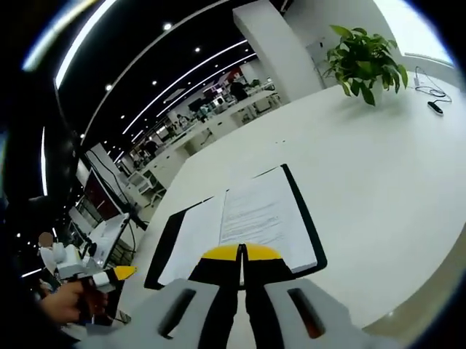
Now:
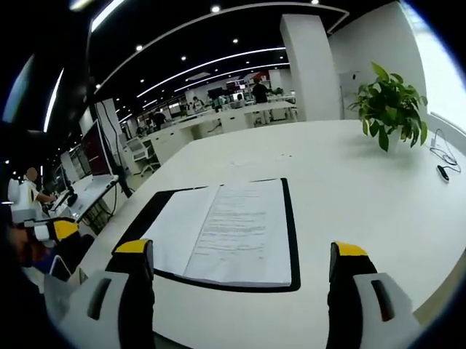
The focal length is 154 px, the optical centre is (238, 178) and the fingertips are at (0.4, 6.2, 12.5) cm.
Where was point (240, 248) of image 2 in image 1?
[261, 243]
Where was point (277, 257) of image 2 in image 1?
[297, 240]
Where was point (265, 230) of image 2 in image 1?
[279, 219]
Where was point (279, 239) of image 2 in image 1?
[295, 223]
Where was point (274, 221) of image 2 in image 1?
[286, 207]
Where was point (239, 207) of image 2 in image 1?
[249, 205]
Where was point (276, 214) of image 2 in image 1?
[285, 201]
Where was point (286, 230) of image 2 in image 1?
[299, 212]
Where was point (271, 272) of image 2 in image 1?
[296, 257]
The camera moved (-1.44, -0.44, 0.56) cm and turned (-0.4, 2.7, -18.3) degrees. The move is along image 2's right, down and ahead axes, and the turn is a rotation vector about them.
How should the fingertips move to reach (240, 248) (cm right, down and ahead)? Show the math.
Match in image 1: (261, 243)
Lens distortion: small
Without the rotation = (261, 243) rotated by (0.4, -2.7, 18.3) degrees = (232, 244)
Disparity in x = 232 - 240 = -8 px, too small to triangulate
Depth by eye ≈ 26.1 cm
Right of the camera ≈ 0.3 cm
Down from the camera ≈ 12.7 cm
Offset = (right, down, depth) - fingertips = (0.3, 12.7, 26.1) - (0.4, 6.2, 12.5) = (-0.1, 6.5, 13.6) cm
Would the fingertips close on that exact spot? no
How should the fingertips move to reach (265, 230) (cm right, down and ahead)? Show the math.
Match in image 1: (279, 219)
Lens distortion: small
Without the rotation = (279, 219) rotated by (0.4, -2.7, 18.3) degrees = (257, 227)
Disparity in x = 257 - 265 = -8 px, too small to triangulate
Depth by eye ≈ 28.5 cm
Right of the camera ≈ 5.1 cm
Down from the camera ≈ 10.2 cm
Offset = (right, down, depth) - fingertips = (5.1, 10.2, 28.5) - (0.4, 6.2, 12.5) = (4.7, 4.0, 16.0) cm
Would the fingertips close on that exact spot? no
